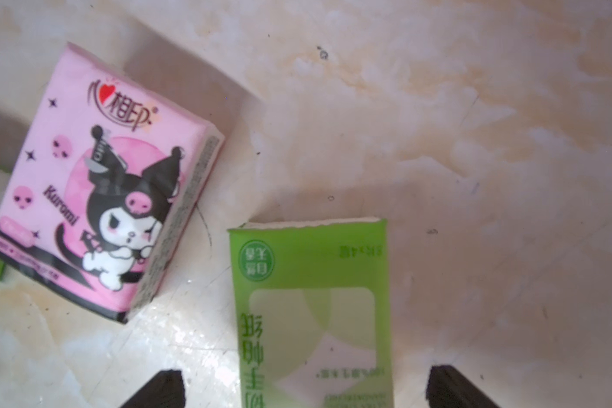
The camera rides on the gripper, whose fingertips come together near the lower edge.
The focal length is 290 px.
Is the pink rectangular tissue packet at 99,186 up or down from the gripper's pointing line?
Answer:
up
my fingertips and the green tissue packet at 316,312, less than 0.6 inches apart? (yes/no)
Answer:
no
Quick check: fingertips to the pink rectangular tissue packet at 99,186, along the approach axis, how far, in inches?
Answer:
1.0 inches
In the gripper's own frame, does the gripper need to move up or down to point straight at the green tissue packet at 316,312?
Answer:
up
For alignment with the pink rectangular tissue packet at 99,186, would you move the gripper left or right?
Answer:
left
